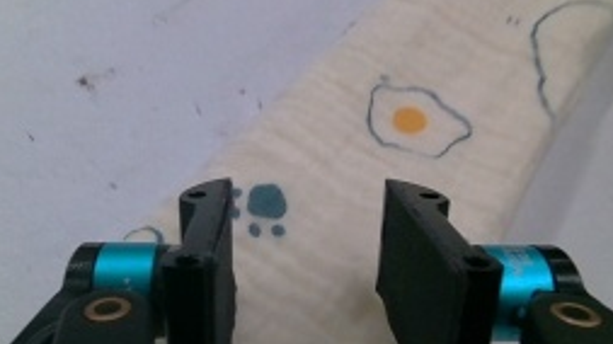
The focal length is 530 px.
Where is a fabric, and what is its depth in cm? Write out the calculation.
Pixel: (432, 102)
Endpoints: (284, 98), (510, 214)
Size in pixels = √((510 - 284)² + (214 - 98)²) = 254 px
Actual size ≈ 7.0 cm
Depth = focal length · actual size / size in pixels = 530 · 7.0 / 254 = 14.6 cm
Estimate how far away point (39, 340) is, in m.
0.071
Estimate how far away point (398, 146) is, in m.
0.145
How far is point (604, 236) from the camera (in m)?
0.157
